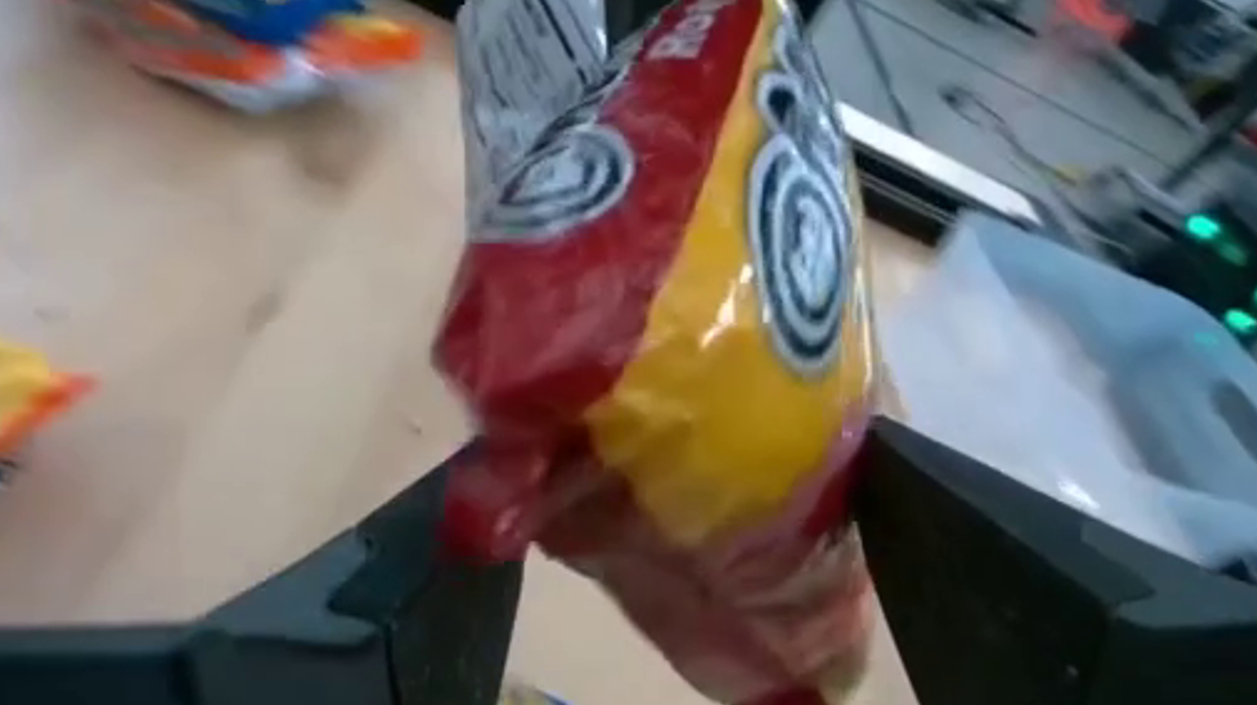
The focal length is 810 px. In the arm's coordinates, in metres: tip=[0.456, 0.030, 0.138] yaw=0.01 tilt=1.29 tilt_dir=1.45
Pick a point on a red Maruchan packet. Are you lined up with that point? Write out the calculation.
Red Maruchan packet: pixel (657, 346)
Where the gripper would land if lowered straight down: (684, 472)
Error right in the picture ≈ -0.020 m
Error up in the picture ≈ -0.020 m (measured in the arm's xy plane; from this camera angle, the point appears above the landing spot)
Picture right, in the arm's axes = (cos(yaw), sin(yaw)) = (cos(0.01), sin(0.01)) = (1.000, 0.010)
Picture up, in the arm's axes = (-sin(yaw), cos(yaw)) = (-0.010, 1.000)
Move = error right · picture right + error up · picture up = -0.020 · (1.000, 0.010) + (-0.020) · (-0.010, 1.000) = (-0.020, -0.020) m
Goal = tip + move = (0.456, 0.030) + (-0.020, -0.020) = (0.436, 0.010) m
Length of the move = √((-0.020)² + (-0.020)²) = 0.028 m
Lined up (within 0.02 m)? 0.028 ≥ 0.02, so no
